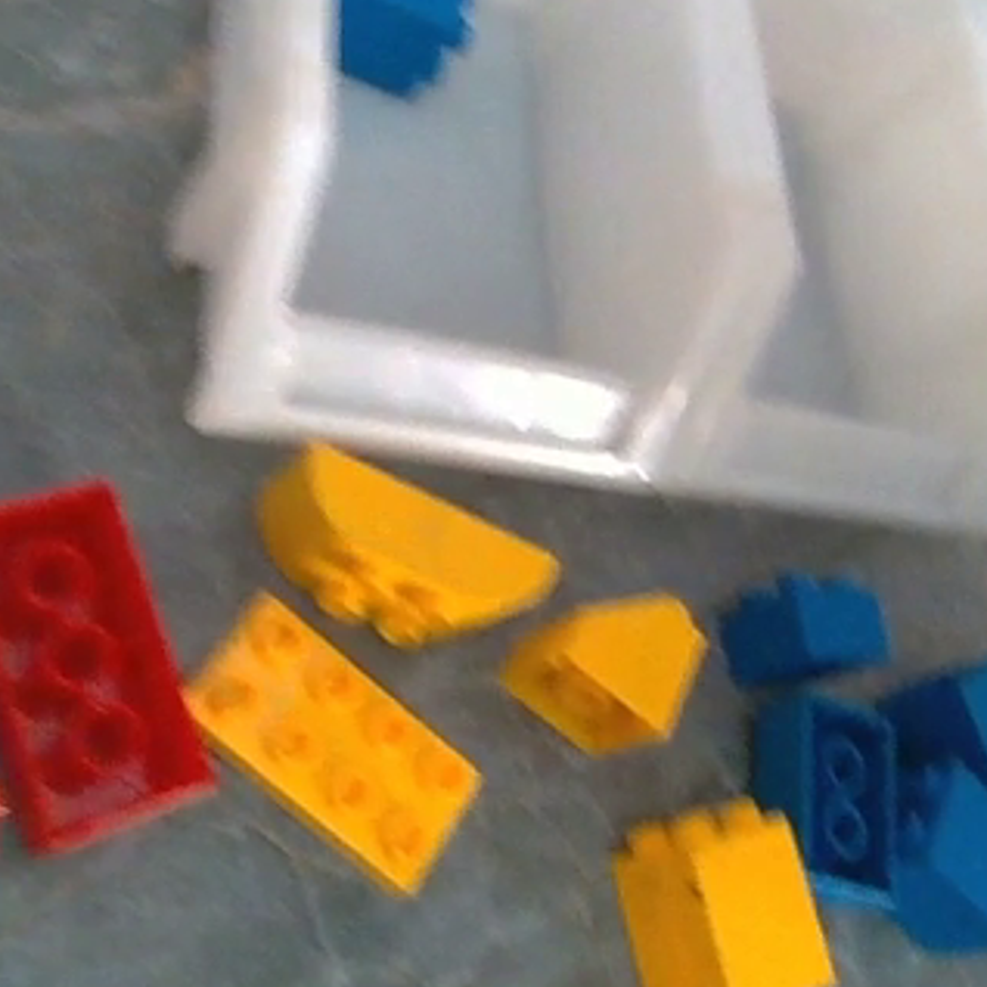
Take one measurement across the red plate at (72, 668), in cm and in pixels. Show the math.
Actual size: about 6.4 cm
Opposite edges: (13, 501), (126, 826)
Size in pixels = sqrt((126 - 13)^2 + (826 - 501)^2) = 344 px
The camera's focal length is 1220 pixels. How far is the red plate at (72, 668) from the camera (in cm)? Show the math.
Depth = focal length * actual size / size in pixels = 1220 * 6.4 / 344 = 22.7 cm
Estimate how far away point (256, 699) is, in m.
0.252
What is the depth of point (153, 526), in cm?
26.7
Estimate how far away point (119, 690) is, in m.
0.234
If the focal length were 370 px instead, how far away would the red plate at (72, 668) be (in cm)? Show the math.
Depth = focal length * actual size / size in pixels = 370 * 6.4 / 344 = 6.9 cm
